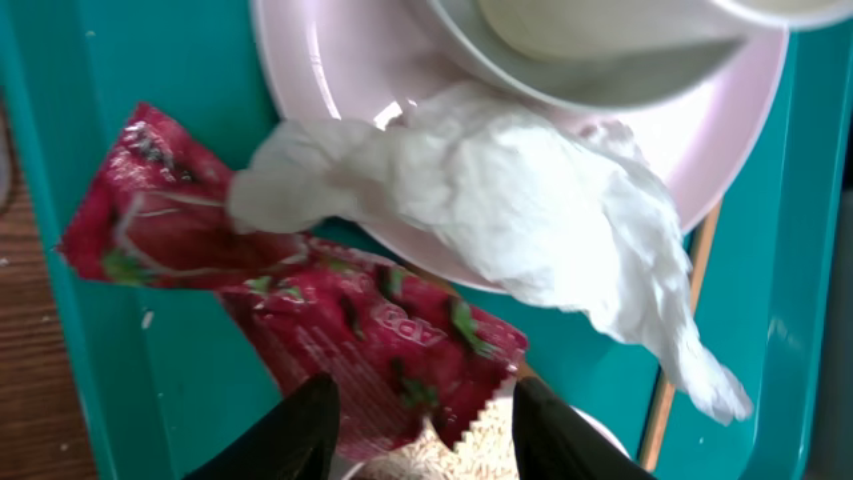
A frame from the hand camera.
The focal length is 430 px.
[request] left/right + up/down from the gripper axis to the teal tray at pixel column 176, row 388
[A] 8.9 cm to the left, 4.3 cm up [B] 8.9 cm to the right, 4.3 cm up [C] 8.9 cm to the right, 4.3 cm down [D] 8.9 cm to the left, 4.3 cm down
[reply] D
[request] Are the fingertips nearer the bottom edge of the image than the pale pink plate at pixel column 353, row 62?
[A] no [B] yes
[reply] B
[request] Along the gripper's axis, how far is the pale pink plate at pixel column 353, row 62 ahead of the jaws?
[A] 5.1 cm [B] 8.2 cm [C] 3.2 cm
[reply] B
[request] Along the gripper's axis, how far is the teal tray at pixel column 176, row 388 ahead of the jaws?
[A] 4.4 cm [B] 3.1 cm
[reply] A
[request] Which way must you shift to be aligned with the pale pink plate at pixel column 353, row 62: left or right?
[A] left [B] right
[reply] A
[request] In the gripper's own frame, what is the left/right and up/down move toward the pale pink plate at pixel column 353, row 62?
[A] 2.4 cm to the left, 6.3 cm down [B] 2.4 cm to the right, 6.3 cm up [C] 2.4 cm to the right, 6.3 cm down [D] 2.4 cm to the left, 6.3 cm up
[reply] D
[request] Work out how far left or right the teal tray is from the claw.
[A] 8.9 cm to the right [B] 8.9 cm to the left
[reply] B
